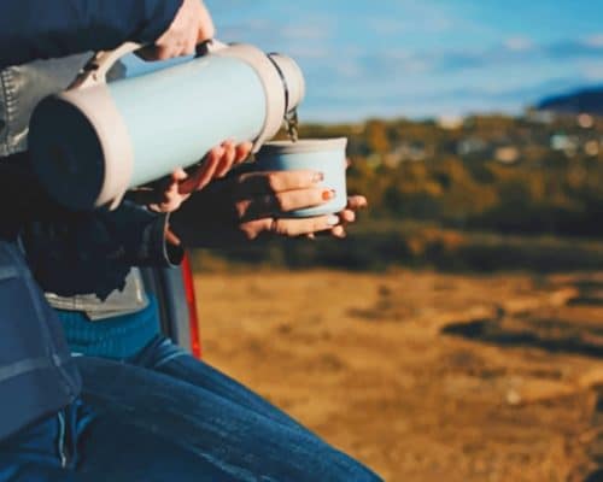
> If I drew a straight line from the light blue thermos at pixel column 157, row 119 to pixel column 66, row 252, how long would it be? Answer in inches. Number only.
12.5
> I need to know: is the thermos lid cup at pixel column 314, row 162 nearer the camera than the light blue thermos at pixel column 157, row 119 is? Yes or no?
No.
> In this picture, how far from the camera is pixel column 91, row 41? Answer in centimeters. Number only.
175.0
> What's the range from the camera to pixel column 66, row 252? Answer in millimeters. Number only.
2017
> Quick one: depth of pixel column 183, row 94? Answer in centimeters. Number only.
180.1
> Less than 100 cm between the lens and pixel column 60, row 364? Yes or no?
No.
